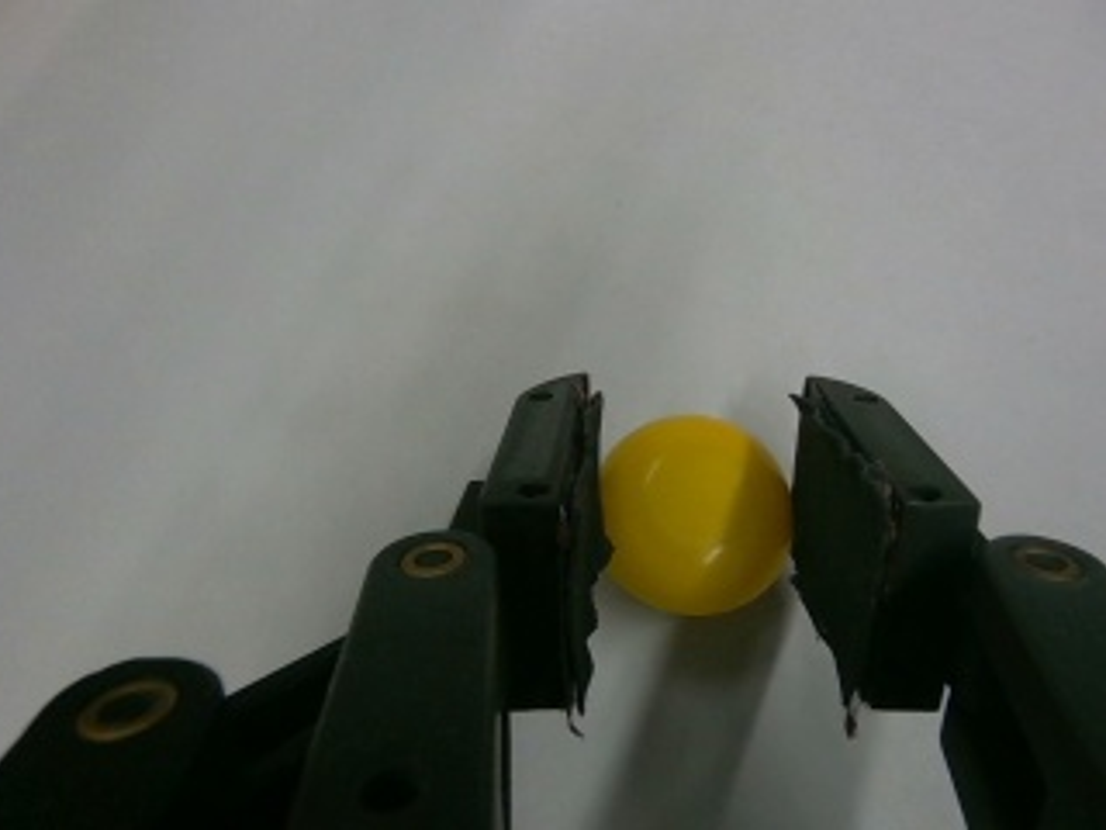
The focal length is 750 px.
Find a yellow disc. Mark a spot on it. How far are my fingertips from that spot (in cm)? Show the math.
Where the fingertips would meet: pixel (689, 465), depth ≈ 11.4 cm
Yellow disc: pixel (692, 492), depth ≈ 9.0 cm
Ahead = object depth − fingertip depth = 9.0 − 11.4 = -2.4 cm
Right of the fingertips ≈ -0.2 cm
Down from the fingertips ≈ 0.2 cm
Distance = √(ahead² + right² + down²) = √((-2.4)² + (-0.2)² + 0.2²) = 2.4 cm
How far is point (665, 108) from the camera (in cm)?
14.7
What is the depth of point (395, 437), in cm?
12.5
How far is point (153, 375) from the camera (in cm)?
13.0
